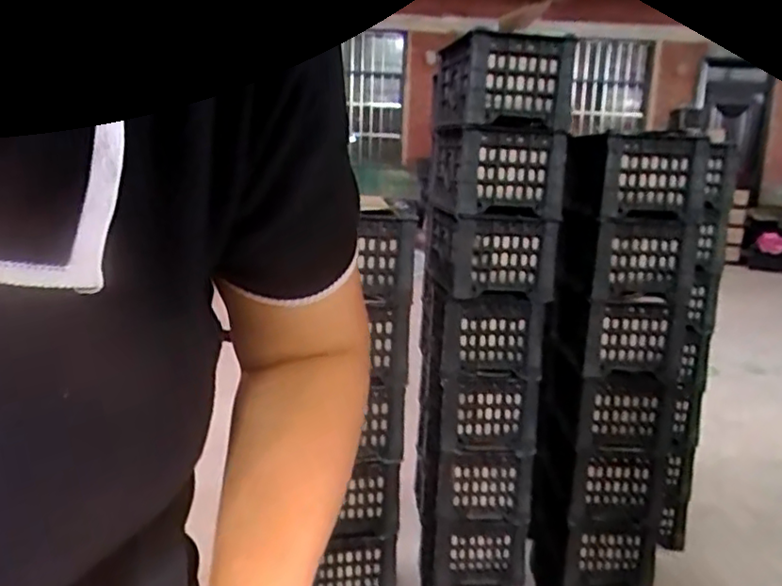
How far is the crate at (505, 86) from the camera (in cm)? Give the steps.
Endpoints: (435, 79), (573, 79)
True size ≈ 26.7 cm
Size in pixels = 573 − 435 = 138 px
Focal length ≈ 640 px
Depth = focal length × true size ÷ size in pixels = 640 × 26.7 ÷ 138 = 123.8 cm
